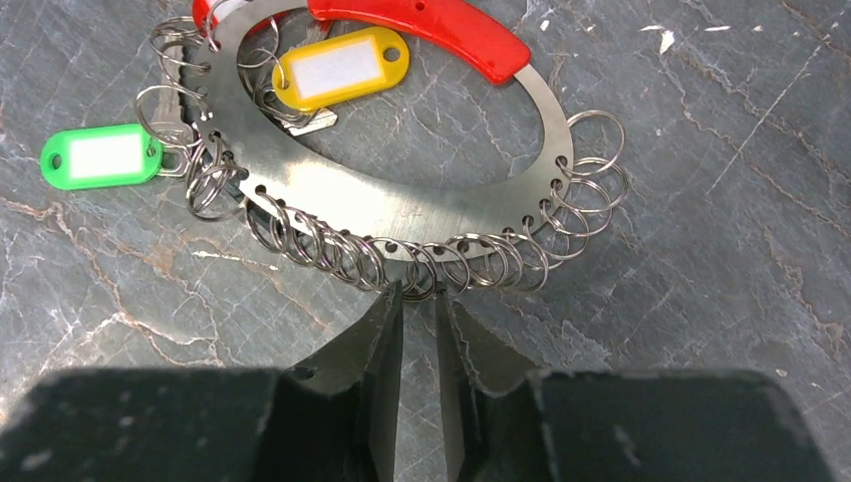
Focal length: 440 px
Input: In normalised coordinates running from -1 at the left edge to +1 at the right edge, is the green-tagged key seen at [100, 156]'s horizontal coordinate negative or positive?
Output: negative
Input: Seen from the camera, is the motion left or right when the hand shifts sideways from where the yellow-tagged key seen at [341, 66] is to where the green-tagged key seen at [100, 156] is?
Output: left
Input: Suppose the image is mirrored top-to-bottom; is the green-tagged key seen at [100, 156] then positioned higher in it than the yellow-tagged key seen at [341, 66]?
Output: yes
